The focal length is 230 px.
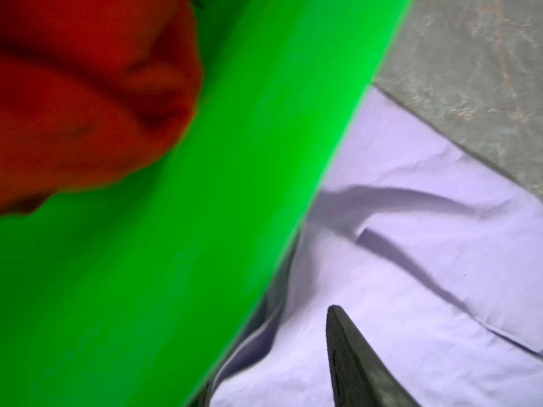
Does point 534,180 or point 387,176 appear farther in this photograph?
point 534,180

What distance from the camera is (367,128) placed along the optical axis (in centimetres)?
14.1

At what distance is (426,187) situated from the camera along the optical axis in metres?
0.158

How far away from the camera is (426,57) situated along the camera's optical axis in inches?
5.94

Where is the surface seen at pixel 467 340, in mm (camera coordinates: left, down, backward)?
(-155, 102, -183)

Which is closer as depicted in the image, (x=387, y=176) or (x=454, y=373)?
(x=387, y=176)

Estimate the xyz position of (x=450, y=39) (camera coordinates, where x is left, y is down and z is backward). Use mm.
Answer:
(-127, -109, -156)

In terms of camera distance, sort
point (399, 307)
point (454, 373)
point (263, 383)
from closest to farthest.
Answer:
point (263, 383) → point (399, 307) → point (454, 373)

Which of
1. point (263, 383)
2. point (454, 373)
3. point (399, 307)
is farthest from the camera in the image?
point (454, 373)

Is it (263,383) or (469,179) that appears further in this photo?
(469,179)

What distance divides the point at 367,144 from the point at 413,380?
0.164 meters

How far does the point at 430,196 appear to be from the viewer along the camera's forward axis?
0.160 m

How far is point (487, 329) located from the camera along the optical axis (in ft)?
0.621

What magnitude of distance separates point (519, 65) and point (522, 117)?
0.039 metres

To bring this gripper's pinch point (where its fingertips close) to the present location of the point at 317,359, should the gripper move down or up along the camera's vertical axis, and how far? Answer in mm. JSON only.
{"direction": "down", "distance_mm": 44}

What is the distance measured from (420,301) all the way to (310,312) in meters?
0.085

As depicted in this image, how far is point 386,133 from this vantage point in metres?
0.146

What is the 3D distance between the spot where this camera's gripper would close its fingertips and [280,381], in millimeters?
69

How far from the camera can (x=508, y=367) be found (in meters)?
0.203

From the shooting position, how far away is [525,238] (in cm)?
19.7

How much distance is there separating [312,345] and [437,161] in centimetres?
14.5

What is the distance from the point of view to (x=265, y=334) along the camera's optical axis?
0.441 feet

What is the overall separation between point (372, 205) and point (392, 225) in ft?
0.068

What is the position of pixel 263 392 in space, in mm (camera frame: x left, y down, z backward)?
(5, 104, -138)

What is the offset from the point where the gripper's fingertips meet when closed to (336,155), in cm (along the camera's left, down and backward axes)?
(-3.9, -7.5, -4.0)

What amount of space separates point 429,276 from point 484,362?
0.102 m

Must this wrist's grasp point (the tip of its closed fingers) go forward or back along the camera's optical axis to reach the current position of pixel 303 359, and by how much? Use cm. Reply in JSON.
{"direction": "forward", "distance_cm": 4.8}
